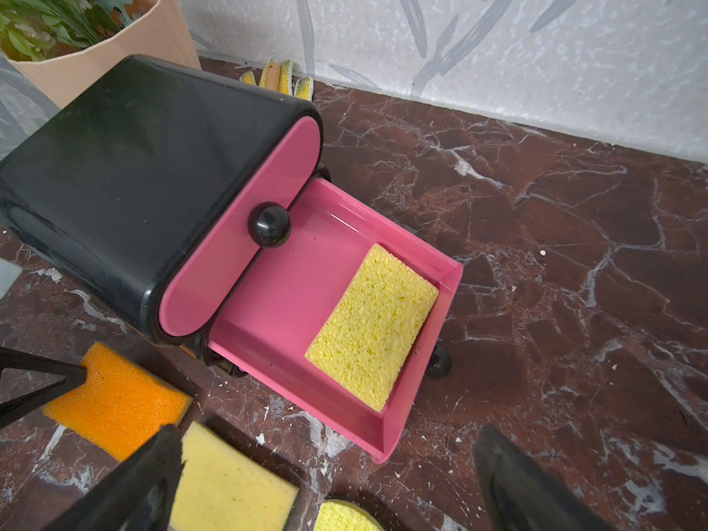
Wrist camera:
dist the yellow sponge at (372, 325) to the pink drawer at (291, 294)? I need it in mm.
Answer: 79 mm
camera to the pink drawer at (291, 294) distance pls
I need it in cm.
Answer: 27.4 cm
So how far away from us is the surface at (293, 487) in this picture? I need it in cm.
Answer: 24.9 cm
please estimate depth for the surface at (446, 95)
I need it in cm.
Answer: 49.5 cm
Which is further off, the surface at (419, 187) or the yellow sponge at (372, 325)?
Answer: the surface at (419, 187)
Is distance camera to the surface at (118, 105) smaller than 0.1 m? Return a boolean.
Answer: false
